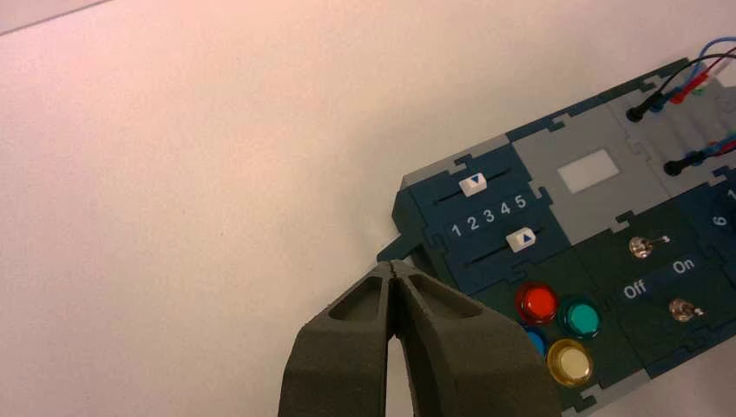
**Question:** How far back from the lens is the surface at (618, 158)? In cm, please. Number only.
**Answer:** 31.8

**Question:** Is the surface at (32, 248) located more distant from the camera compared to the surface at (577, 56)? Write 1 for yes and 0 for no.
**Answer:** 0

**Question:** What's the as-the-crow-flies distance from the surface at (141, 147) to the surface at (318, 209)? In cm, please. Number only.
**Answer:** 21.4

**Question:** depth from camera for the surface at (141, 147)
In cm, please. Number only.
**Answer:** 41.8

